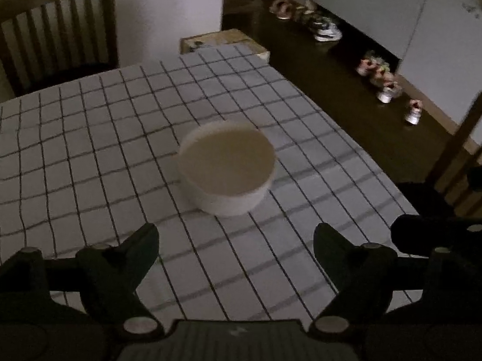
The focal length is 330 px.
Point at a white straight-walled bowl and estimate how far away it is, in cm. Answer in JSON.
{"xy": [227, 170], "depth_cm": 36.4}
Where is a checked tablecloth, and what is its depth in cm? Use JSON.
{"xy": [66, 140], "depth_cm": 43.0}
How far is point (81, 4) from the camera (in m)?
0.966
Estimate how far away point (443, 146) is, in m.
1.643
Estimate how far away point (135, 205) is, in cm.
37.3
